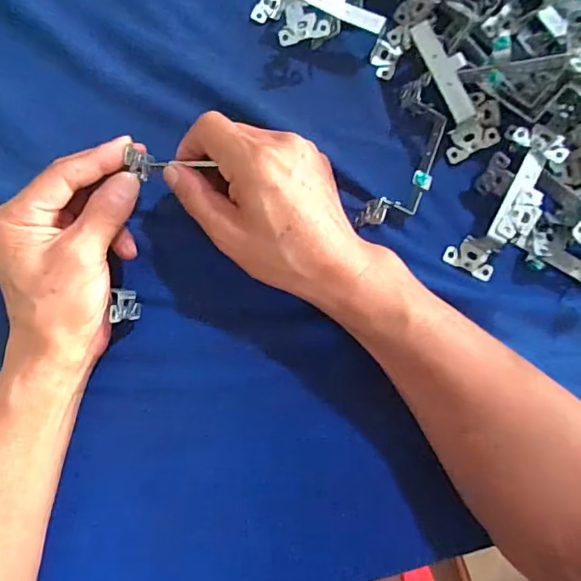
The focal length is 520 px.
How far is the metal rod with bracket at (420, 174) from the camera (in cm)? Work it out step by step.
Edge pixels: (430, 79), (375, 226)
True size ≈ 10.4 cm
Apparent size = sqrt((430 - 375)^2 + (226 - 79)^2) = 157 px
Depth = focal length * true size / apparent size = 520 * 10.4 / 157 = 34.4 cm
